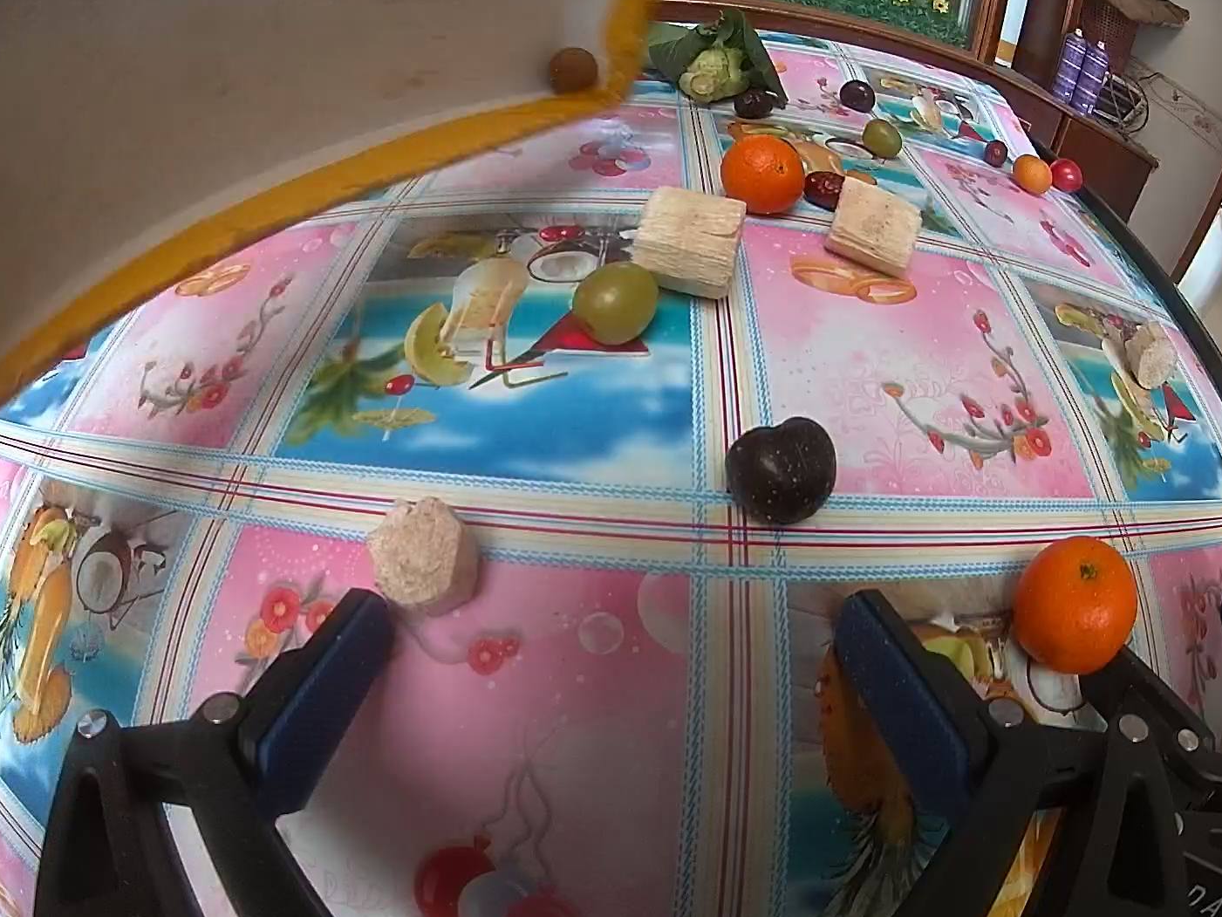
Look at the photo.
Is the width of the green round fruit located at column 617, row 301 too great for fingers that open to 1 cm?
Yes
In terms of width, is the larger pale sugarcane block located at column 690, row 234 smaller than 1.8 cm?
No
